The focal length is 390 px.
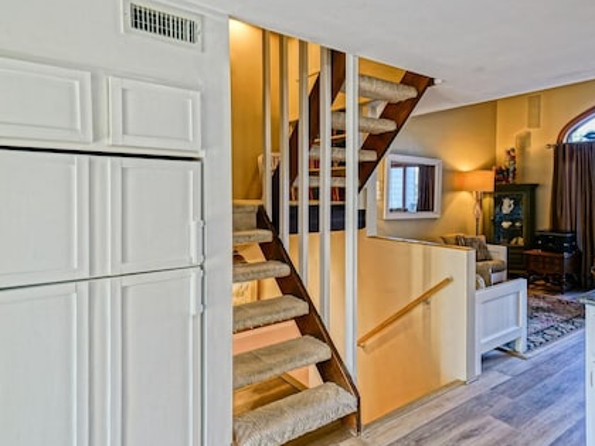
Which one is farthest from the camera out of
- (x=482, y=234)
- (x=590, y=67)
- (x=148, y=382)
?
(x=482, y=234)

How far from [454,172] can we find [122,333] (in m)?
5.68

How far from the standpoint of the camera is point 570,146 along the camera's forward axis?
18.9 feet

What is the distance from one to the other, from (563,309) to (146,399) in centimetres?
504

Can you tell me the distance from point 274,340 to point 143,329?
9.93ft

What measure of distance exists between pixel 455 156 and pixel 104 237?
18.8ft

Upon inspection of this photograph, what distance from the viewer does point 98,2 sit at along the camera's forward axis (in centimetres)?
163

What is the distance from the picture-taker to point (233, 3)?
1.79m

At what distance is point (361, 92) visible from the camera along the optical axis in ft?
9.01

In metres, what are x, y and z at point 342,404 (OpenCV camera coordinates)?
(0.28, 1.07, 2.34)

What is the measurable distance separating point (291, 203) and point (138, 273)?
5.45 feet

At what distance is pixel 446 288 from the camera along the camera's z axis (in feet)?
10.4

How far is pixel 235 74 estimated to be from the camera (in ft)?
14.9

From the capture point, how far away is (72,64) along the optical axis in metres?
1.58

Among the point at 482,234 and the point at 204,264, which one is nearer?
the point at 204,264

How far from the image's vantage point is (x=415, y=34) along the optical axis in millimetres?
2000

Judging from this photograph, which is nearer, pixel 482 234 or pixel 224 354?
pixel 224 354

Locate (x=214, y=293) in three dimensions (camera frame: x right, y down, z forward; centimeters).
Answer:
(-37, 33, 194)

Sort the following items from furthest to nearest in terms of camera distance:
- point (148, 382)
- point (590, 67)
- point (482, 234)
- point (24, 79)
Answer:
point (482, 234)
point (590, 67)
point (148, 382)
point (24, 79)

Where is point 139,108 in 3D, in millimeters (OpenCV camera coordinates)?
(-626, -469, 1685)

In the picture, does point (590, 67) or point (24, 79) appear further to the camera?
point (590, 67)

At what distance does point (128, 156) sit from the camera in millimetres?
1696

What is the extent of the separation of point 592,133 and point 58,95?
694 centimetres
